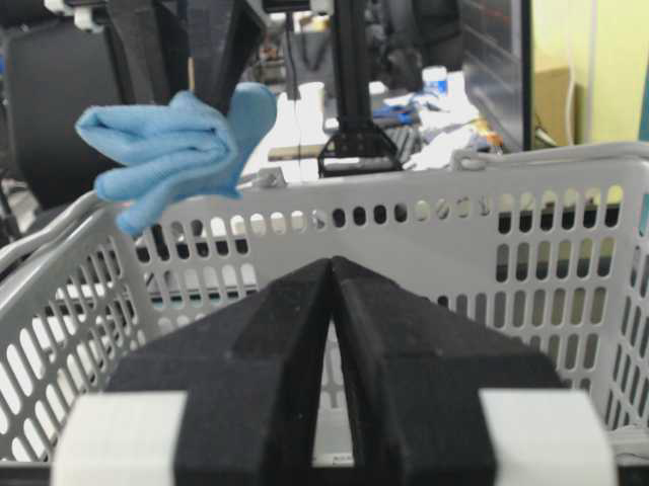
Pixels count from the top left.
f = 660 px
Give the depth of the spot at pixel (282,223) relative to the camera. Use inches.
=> 17.2 in
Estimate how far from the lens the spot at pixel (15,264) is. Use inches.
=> 13.8 in
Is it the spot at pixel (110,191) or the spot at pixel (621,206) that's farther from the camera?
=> The spot at pixel (621,206)
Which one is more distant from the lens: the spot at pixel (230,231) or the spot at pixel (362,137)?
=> The spot at pixel (362,137)
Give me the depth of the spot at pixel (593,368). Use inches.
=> 17.3 in
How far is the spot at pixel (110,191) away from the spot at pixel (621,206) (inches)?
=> 11.8 in
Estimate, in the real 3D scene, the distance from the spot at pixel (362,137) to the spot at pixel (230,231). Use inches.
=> 16.9 in
